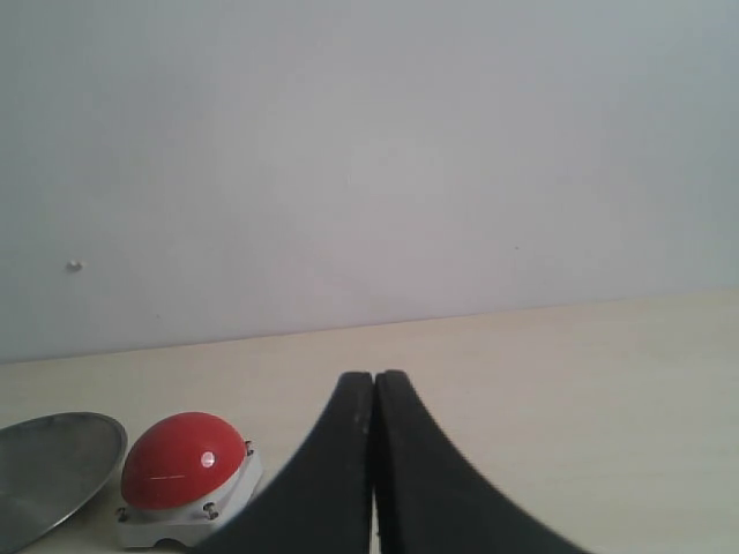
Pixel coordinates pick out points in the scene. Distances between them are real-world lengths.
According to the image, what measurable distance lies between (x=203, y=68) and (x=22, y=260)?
13.38 inches

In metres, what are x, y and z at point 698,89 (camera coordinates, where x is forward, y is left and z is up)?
(0.645, -0.371, 0.187)

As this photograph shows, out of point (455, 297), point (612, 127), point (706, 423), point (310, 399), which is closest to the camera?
point (706, 423)

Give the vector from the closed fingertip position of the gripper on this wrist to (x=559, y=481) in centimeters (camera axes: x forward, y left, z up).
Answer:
(31.2, -14.3, -13.7)

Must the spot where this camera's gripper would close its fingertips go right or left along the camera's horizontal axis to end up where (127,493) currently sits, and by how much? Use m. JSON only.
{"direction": "left", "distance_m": 0.172}

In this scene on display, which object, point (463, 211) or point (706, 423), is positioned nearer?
point (706, 423)

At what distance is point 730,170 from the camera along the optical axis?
0.677m

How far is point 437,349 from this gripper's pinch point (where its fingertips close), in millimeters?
549

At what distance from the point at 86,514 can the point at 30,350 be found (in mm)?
389

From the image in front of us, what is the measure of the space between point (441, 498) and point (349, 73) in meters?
0.614

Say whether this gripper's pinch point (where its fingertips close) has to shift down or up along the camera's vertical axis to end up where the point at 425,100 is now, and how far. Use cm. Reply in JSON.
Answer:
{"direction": "up", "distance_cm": 21.0}

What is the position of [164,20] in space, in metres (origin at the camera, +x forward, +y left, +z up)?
(0.619, 0.219, 0.254)

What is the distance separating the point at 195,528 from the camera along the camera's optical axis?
0.397 meters

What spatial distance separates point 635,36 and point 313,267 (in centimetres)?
45.1

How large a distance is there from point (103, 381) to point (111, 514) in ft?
0.865

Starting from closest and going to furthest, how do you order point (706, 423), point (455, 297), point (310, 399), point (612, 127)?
point (706, 423)
point (310, 399)
point (612, 127)
point (455, 297)

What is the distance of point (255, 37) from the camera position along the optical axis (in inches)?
24.61

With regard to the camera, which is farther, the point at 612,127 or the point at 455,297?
the point at 455,297

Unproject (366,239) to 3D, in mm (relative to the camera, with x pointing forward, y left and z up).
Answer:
(709, 1, 20)

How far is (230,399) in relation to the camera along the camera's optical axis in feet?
1.998

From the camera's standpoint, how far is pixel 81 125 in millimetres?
661

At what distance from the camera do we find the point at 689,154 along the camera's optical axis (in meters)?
0.671

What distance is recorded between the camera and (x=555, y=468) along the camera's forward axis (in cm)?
44.8

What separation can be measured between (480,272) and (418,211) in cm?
11.5

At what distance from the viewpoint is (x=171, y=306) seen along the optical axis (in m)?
0.743

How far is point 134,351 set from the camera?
0.759 m
